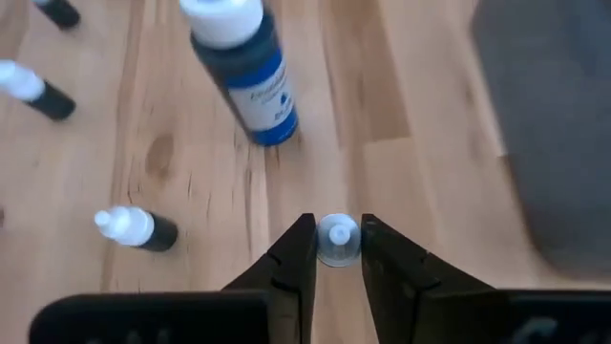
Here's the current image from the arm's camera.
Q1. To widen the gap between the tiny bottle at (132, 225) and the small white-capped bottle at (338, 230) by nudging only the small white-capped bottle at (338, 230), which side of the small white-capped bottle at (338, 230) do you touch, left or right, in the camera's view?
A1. left

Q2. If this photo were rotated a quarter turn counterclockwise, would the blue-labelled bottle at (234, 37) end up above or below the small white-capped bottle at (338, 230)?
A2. below

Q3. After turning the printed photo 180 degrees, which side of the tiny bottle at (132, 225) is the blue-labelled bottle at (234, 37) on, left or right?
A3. left

